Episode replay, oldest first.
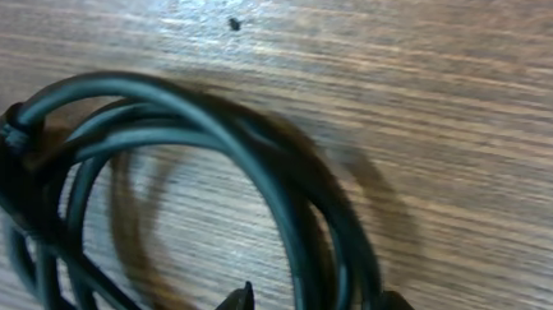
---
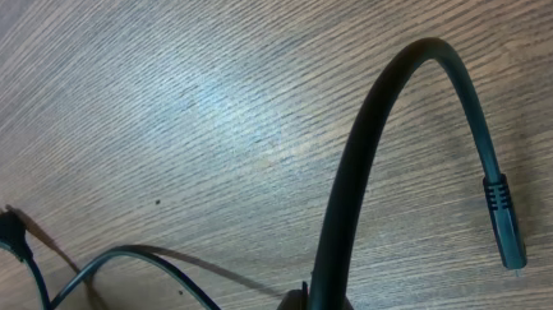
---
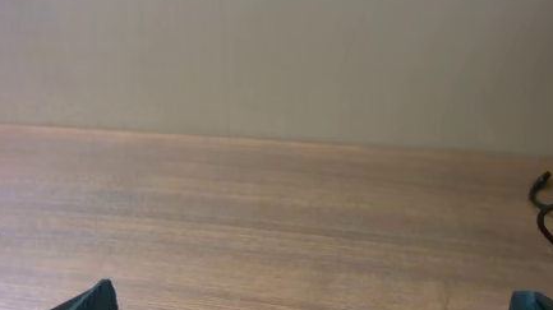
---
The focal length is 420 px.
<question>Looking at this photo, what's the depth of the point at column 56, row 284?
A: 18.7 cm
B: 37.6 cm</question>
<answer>B: 37.6 cm</answer>
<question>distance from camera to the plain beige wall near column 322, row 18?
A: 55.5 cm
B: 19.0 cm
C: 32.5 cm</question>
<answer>A: 55.5 cm</answer>
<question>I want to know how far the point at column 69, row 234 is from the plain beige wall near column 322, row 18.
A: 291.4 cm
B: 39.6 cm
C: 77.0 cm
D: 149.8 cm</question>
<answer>B: 39.6 cm</answer>
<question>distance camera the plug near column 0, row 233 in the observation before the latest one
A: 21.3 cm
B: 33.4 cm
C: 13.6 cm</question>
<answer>B: 33.4 cm</answer>
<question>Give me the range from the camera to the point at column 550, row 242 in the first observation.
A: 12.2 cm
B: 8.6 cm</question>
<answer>B: 8.6 cm</answer>
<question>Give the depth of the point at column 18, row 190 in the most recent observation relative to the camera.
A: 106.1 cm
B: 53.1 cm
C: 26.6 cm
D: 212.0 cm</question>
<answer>B: 53.1 cm</answer>
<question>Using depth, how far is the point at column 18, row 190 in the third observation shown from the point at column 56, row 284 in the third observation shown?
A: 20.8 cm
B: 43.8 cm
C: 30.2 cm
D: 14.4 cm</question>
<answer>A: 20.8 cm</answer>
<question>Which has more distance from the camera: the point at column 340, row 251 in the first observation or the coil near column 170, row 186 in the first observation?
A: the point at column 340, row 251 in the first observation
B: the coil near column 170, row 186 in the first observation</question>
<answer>B: the coil near column 170, row 186 in the first observation</answer>
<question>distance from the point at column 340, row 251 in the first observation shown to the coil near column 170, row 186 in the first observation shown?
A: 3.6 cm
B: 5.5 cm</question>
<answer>B: 5.5 cm</answer>
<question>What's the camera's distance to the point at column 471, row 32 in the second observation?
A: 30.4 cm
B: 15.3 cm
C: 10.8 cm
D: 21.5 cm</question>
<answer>B: 15.3 cm</answer>
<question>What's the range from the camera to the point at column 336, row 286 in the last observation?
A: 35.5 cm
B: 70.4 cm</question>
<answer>A: 35.5 cm</answer>
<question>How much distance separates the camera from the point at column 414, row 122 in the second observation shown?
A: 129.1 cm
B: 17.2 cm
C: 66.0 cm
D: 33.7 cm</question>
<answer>B: 17.2 cm</answer>
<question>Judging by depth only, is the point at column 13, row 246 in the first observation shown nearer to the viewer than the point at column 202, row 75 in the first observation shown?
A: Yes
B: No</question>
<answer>B: No</answer>
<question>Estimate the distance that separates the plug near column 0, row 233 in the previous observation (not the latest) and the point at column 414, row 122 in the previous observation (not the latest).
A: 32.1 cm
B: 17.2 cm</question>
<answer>A: 32.1 cm</answer>
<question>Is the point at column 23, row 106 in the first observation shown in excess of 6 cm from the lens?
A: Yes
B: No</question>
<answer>A: Yes</answer>
